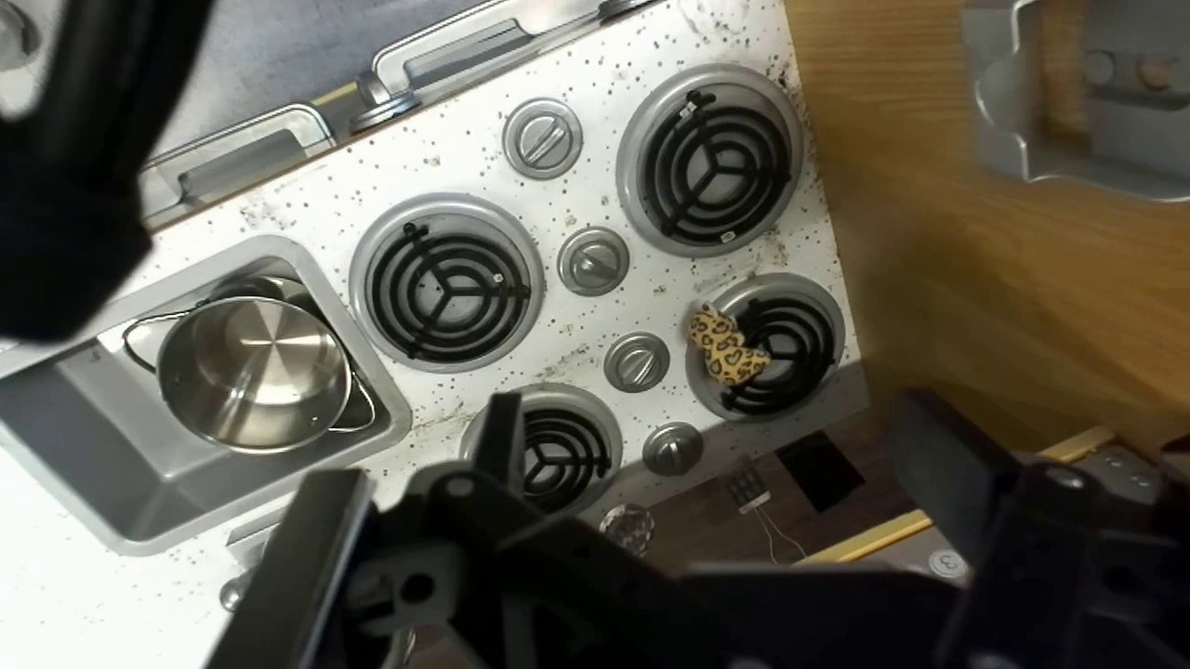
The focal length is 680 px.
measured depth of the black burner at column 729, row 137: 46.2 cm
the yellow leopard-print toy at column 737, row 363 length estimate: 6.1 cm
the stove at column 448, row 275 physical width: 13.1 cm
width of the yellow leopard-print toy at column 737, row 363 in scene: 3.5 cm
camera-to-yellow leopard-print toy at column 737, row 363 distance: 49.4 cm
